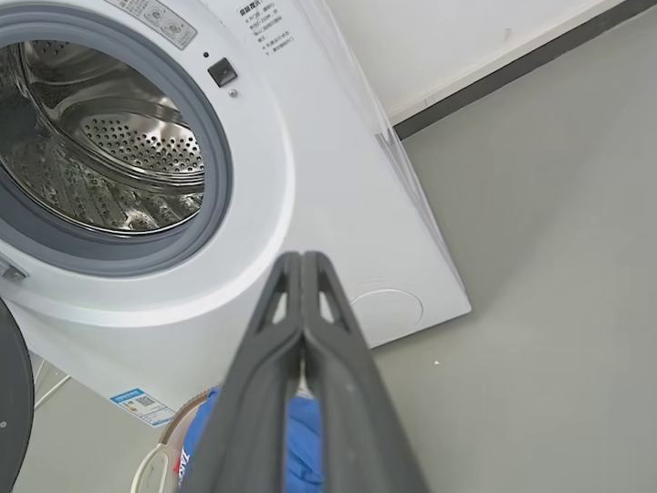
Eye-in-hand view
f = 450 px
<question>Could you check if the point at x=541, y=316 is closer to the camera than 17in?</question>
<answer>No</answer>
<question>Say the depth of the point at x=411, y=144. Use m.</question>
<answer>Looks like 1.075m.</answer>
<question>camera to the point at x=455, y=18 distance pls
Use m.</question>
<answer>Around 0.941m.</answer>
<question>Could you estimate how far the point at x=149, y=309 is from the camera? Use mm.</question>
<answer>Estimated at 630mm.</answer>
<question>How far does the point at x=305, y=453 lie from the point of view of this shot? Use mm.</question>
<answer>The depth is 531mm.</answer>
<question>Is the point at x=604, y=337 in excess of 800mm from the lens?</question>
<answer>No</answer>
